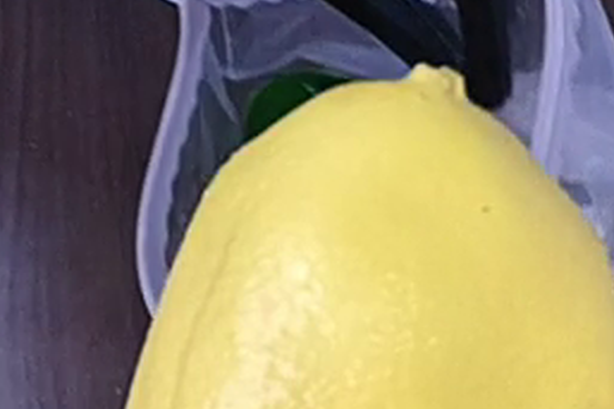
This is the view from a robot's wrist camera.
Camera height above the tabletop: 42.5 cm.
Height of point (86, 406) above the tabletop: 0.0 cm.
